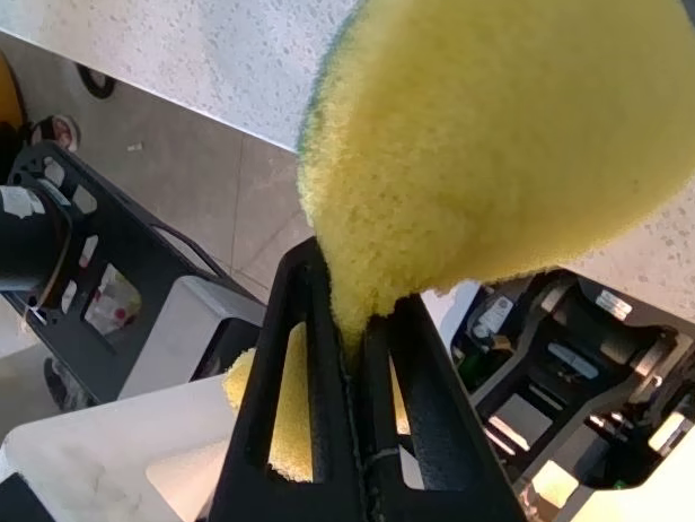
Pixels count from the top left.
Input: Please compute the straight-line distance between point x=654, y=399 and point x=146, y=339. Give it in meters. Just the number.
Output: 0.852
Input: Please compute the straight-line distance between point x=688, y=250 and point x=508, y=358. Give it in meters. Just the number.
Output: 0.746
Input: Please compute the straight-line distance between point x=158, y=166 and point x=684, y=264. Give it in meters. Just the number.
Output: 1.700
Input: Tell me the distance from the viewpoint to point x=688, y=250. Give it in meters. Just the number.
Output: 0.301
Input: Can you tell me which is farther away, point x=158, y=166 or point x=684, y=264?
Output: point x=158, y=166
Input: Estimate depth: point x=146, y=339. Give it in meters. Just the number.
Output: 0.549
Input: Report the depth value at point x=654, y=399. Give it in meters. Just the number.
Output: 1.124
